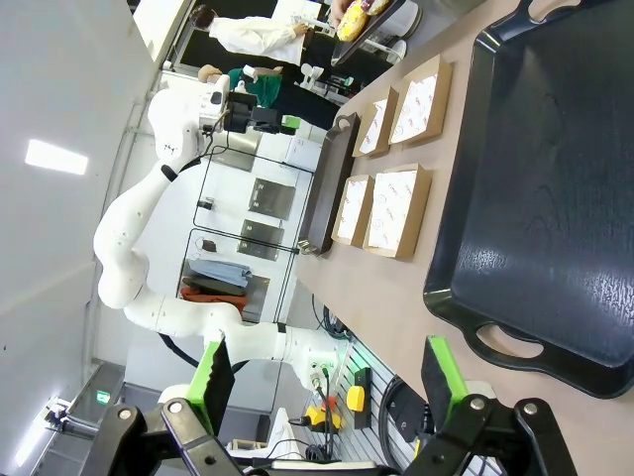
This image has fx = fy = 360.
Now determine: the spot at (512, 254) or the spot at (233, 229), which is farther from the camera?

The spot at (233, 229)

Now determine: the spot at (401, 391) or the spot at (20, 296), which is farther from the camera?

The spot at (20, 296)

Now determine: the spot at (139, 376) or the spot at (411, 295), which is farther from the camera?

The spot at (139, 376)

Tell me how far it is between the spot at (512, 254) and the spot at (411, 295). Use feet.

0.6 ft

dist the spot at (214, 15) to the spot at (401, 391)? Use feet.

8.6 ft

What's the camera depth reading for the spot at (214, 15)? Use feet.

7.0 ft

